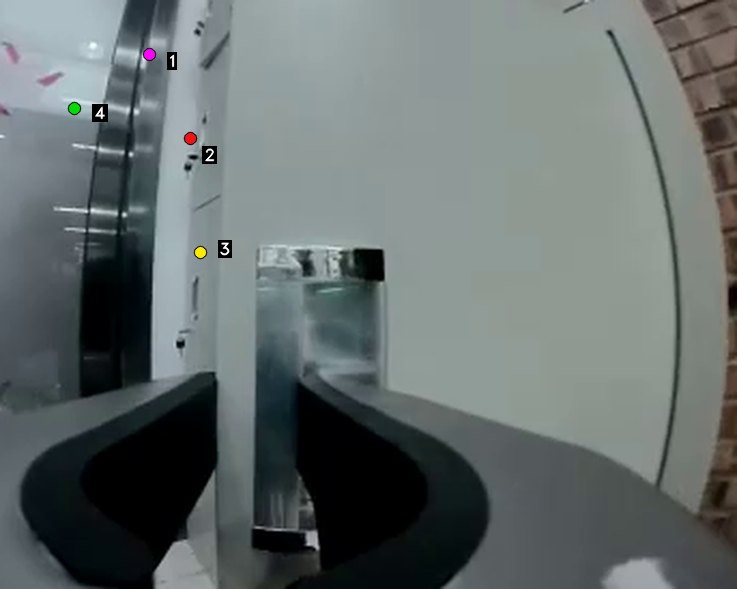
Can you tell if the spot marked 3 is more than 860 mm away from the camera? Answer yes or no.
no
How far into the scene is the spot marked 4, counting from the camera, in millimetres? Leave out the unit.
619
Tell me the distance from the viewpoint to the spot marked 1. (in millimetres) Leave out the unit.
628
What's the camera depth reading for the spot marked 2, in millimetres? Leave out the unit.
724
